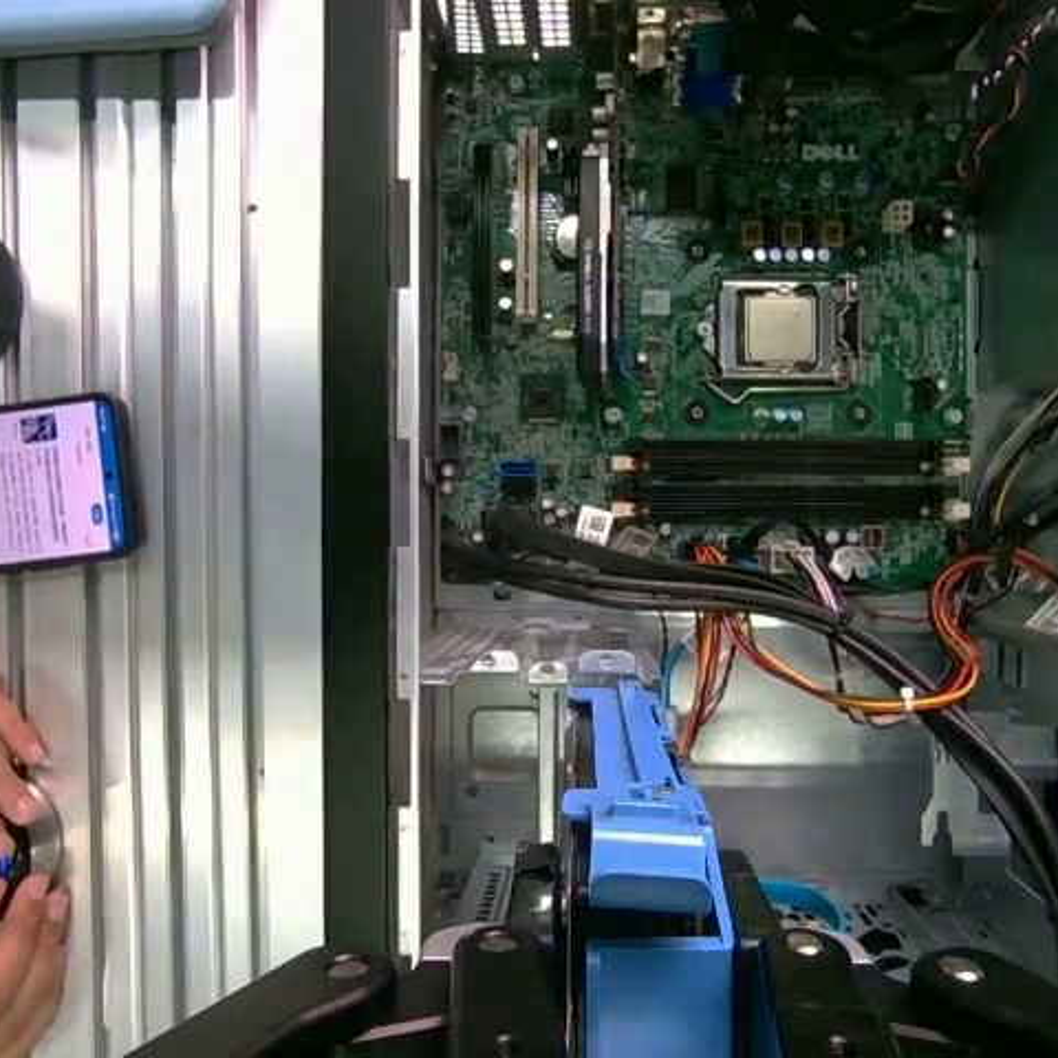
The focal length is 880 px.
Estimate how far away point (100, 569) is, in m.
0.426
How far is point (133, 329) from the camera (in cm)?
42.4
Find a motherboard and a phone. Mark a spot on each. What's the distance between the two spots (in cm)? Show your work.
Motherboard: pixel (706, 285), depth: about 40.2 cm
Phone: pixel (16, 486), depth: about 41.2 cm
Gap in the image plane: about 34.0 cm
Depth gap = 41.2 - 40.2 = 1.0 cm
Distance = sqrt(gap in the image plane^2 + depth gap^2) = sqrt(34.0^2 + 1.0^2) = 34.0 cm
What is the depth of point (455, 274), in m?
0.404
